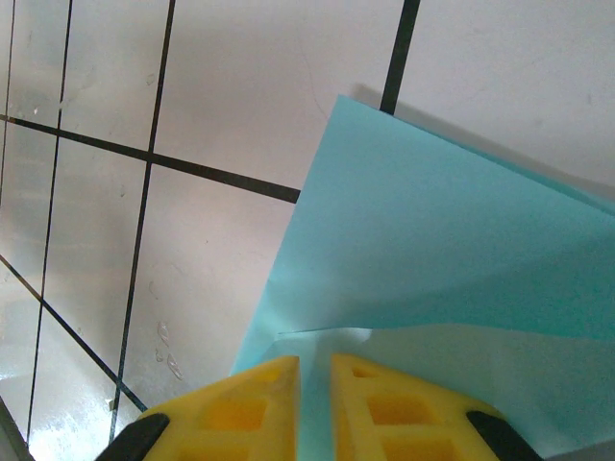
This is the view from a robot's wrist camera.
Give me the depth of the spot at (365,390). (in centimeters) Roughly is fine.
7
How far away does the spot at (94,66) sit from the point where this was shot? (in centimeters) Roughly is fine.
18
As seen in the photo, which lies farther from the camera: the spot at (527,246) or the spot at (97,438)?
spot at (97,438)
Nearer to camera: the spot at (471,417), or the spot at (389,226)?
spot at (471,417)
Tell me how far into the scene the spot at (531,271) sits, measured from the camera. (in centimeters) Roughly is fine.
7
